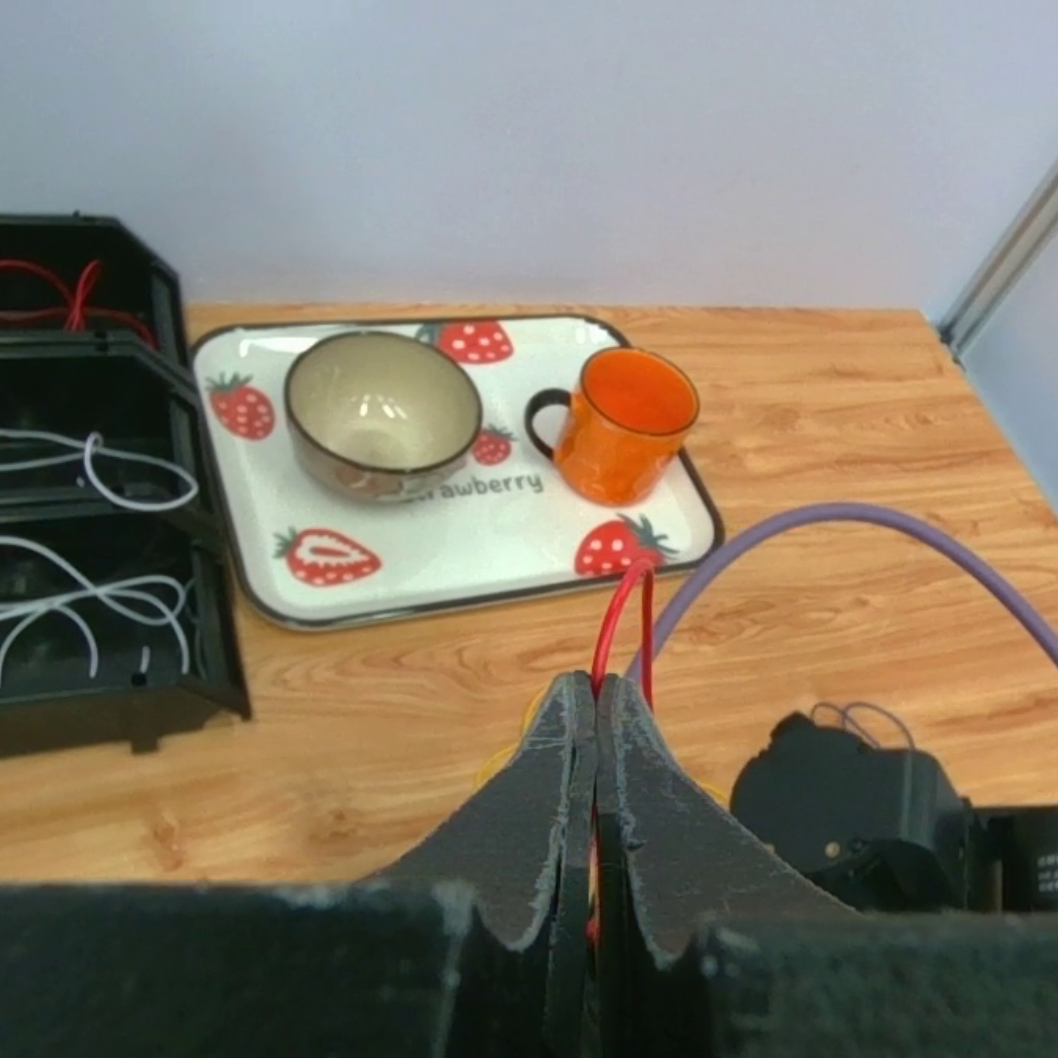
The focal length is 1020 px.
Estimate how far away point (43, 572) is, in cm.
57.9
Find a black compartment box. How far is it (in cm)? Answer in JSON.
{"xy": [131, 700], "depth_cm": 51.4}
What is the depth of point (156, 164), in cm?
66.9
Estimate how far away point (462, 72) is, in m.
0.687
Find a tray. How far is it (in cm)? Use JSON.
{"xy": [466, 547], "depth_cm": 70.9}
